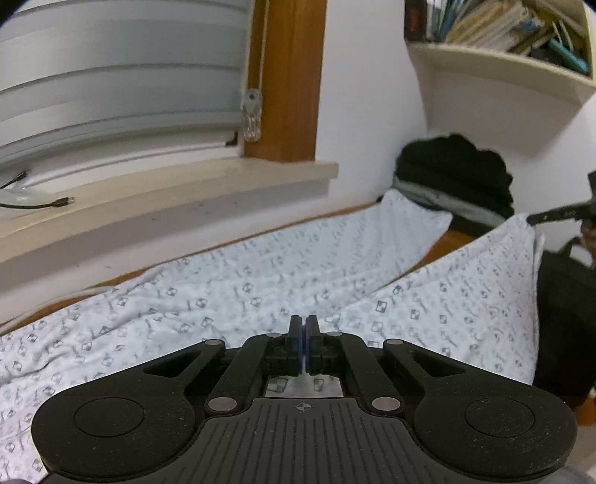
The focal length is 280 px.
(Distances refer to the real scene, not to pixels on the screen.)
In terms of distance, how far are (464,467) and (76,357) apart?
10.78 inches

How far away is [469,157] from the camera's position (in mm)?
635

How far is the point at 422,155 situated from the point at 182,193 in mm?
599

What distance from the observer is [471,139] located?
0.749 m

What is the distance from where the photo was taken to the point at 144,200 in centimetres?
27.0

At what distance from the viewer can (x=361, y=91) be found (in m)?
0.516

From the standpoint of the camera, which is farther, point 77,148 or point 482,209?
point 482,209

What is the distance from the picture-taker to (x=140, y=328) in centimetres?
22.0

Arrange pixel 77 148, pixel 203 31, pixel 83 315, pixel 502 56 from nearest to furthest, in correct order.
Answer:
pixel 83 315, pixel 77 148, pixel 203 31, pixel 502 56

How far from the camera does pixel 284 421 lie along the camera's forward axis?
54 mm

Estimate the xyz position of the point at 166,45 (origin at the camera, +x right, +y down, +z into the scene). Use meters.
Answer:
(-0.205, -0.309, 0.286)

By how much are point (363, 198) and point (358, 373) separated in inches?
24.78

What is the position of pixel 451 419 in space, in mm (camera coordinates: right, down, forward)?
(34, 38, 50)

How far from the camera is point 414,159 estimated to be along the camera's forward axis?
67.3 cm

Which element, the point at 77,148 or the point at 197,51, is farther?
the point at 197,51

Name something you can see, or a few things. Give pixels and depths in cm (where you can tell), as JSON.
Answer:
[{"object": "black cable", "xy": [40, 204]}, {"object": "pale sill", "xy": [186, 182], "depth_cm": 30.9}, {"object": "cream shelf", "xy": [502, 71], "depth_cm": 50.5}, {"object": "plain white wall", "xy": [364, 93], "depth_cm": 52.5}]

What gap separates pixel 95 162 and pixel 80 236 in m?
0.126

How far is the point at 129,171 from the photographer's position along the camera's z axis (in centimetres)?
34.7
